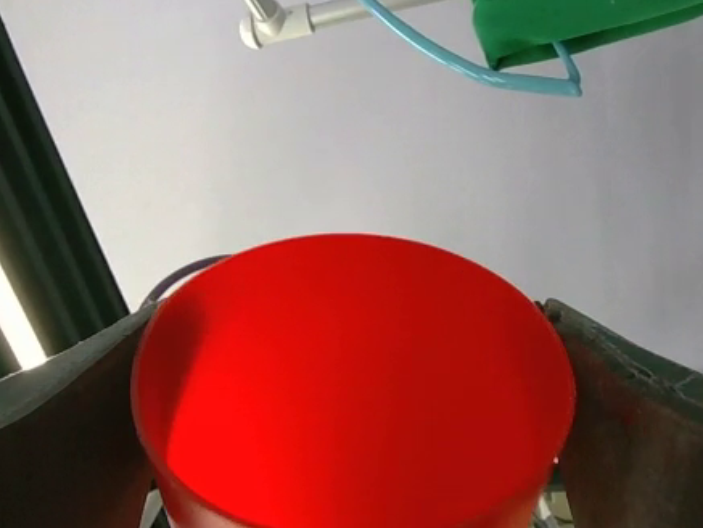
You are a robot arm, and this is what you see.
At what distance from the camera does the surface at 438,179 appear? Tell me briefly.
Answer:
The surface at 438,179 is at a depth of 0.737 m.
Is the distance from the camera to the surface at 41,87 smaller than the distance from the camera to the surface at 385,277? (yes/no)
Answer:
no
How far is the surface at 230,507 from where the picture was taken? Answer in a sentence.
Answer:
The picture puts the surface at 230,507 at a depth of 0.096 m.
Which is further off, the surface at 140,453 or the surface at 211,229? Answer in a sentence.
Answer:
Measured from the camera, the farther of the surface at 140,453 and the surface at 211,229 is the surface at 211,229.
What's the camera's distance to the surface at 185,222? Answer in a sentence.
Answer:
The picture puts the surface at 185,222 at a depth of 0.824 m.
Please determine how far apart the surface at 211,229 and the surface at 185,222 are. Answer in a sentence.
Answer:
Taking depth into account, the surface at 211,229 and the surface at 185,222 are 0.036 m apart.
